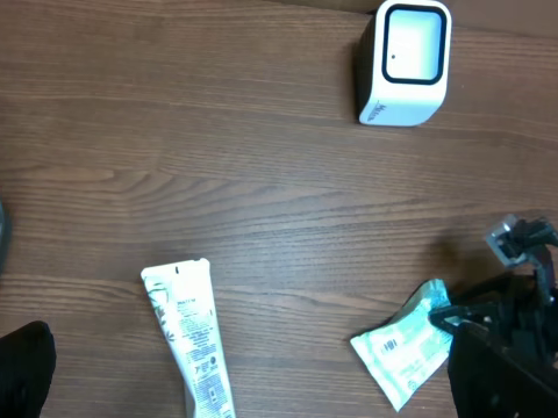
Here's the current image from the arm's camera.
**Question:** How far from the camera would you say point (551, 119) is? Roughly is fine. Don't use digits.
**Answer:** fifty-four centimetres

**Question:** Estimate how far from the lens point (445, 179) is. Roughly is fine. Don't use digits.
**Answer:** forty-nine centimetres

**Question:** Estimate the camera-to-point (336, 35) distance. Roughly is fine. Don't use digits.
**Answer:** fifty-one centimetres

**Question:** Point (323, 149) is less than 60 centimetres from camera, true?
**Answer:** yes

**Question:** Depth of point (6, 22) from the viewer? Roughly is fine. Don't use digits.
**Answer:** forty-four centimetres

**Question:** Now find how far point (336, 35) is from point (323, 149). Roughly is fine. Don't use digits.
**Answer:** seventeen centimetres

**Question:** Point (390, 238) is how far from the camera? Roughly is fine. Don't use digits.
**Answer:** forty-six centimetres

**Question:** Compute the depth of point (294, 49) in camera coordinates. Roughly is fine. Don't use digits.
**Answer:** fifty centimetres

